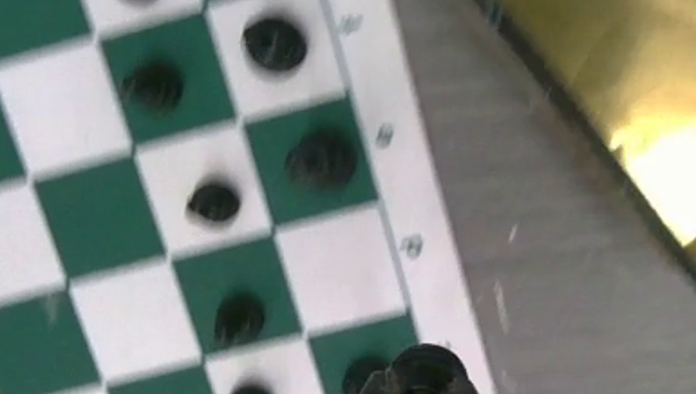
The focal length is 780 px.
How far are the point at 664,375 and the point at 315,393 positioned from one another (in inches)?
4.76

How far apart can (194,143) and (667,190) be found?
155mm

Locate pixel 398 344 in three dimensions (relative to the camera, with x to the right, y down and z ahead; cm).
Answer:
(1.8, 5.0, 26.4)

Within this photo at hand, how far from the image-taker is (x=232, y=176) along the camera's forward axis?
0.266 m

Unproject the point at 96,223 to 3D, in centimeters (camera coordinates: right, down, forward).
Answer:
(-8.3, 1.0, 27.3)

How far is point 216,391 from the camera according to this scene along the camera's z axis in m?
0.274

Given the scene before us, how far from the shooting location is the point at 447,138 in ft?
0.843

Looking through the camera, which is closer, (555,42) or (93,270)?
(555,42)

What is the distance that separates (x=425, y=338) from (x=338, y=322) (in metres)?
0.030

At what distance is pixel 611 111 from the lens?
9.73 inches

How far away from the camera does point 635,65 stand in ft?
0.805

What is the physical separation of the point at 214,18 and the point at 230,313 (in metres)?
0.095

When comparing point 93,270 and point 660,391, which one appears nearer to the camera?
point 660,391

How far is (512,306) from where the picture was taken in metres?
0.258

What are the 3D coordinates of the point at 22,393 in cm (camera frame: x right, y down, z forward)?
(-11.4, 7.0, 28.2)

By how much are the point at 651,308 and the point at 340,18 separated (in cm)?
13.9

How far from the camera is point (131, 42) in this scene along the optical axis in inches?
10.50

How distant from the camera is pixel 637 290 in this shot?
25.2 centimetres

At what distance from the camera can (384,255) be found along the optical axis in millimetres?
262
